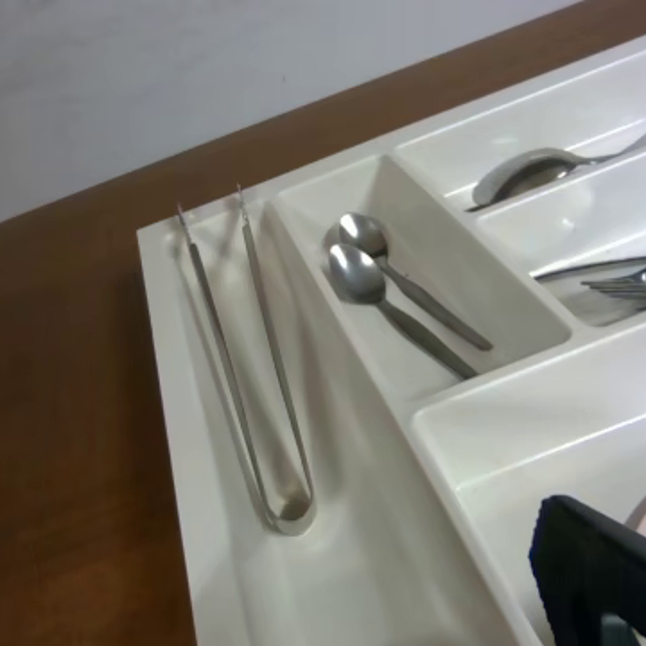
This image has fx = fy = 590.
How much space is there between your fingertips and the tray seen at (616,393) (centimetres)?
About 21.2 centimetres
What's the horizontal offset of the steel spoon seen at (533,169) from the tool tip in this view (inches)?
7.1 inches right
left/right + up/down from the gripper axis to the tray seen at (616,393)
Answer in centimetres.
15.0 centimetres right, 6.2 centimetres down
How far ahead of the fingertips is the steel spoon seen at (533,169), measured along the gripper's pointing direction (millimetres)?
About 320 millimetres
